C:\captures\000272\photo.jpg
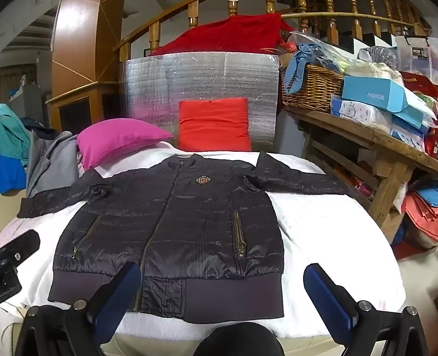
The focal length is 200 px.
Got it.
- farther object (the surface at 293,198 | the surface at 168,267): The surface at 293,198
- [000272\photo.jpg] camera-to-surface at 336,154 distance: 94 cm
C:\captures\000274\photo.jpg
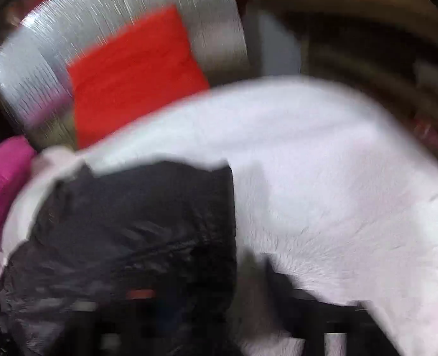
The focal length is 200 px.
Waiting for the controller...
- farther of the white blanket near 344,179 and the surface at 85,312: The white blanket near 344,179
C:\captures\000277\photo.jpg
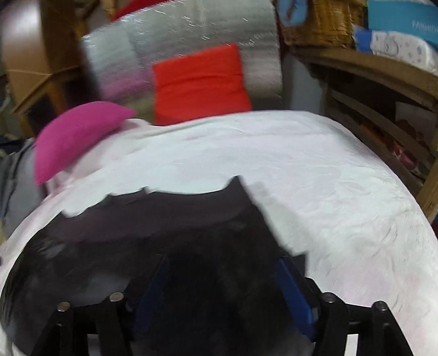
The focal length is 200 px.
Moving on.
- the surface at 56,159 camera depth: 44 cm
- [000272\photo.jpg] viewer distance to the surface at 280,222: 42 cm
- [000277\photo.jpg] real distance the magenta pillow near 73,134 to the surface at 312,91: 106 cm
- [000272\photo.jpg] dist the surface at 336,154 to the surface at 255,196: 74 cm
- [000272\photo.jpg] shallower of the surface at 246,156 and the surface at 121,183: The surface at 121,183
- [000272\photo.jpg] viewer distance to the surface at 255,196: 49 cm
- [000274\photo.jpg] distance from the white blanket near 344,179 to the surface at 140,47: 56 cm
